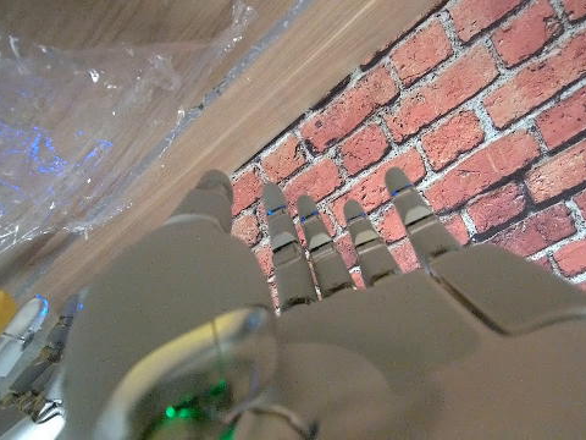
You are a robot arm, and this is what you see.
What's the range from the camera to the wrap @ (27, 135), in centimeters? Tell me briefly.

I'd estimate 17.4 cm.

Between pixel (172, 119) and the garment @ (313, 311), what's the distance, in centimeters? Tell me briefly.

I'd need a view that shows the garment, and this one doesn't.

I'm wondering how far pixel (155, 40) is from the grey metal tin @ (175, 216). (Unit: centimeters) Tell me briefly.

I can't answer that: there isn't a grey metal tin in the photo.

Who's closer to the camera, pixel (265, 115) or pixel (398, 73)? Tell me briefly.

Should be pixel (265, 115).

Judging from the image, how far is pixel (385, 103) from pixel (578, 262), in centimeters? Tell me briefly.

Somewhere around 41.9 cm.

